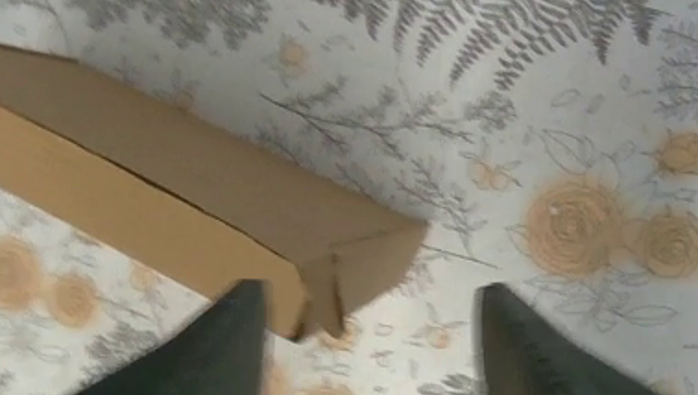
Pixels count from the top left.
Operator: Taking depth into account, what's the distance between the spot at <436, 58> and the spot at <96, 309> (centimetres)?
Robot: roughly 21.3 centimetres
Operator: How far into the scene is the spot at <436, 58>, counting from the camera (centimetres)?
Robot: roughly 36.6 centimetres
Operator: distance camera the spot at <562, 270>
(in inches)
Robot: roughly 13.7 inches
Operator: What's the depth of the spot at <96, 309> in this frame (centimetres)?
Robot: roughly 41.3 centimetres
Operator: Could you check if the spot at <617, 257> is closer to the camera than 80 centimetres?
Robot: yes
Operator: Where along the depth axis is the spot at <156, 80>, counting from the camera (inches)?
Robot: roughly 15.9 inches
